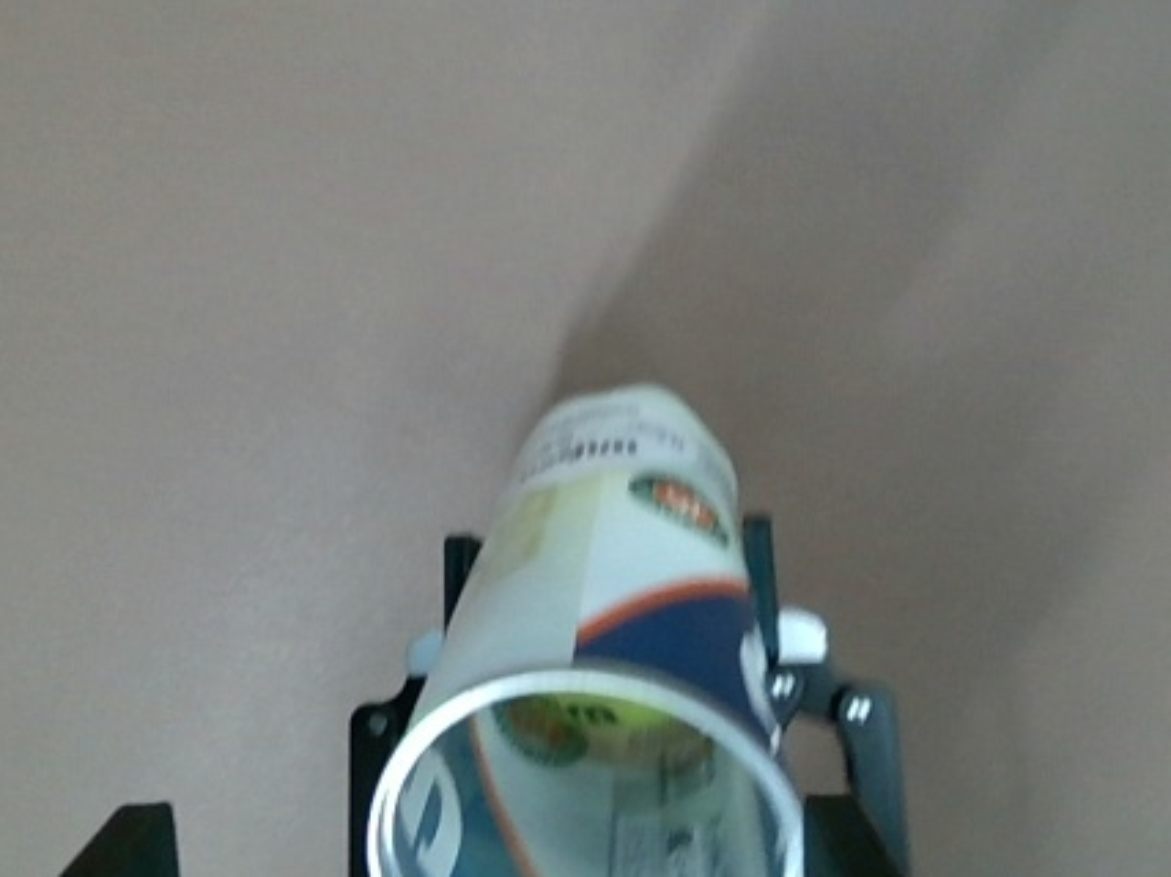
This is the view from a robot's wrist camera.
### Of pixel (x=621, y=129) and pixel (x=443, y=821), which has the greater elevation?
Pixel (x=443, y=821).

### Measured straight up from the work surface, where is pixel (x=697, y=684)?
19.9 centimeters.

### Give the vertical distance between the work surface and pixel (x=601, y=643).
19.5 centimeters.

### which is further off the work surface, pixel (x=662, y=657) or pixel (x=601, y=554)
Pixel (x=662, y=657).

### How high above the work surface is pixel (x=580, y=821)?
17.7 centimeters.

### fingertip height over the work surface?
22.1 centimeters.

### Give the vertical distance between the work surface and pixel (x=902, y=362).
0.0 centimeters.

